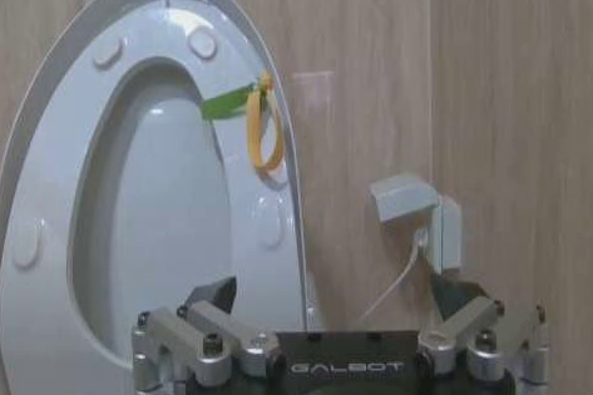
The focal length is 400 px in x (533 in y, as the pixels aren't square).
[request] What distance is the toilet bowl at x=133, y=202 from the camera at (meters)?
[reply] 0.565m.
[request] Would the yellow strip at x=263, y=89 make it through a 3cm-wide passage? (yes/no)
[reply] No.
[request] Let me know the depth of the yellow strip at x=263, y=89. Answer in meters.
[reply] 0.519m.
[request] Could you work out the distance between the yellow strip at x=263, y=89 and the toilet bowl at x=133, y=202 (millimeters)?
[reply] 226mm.
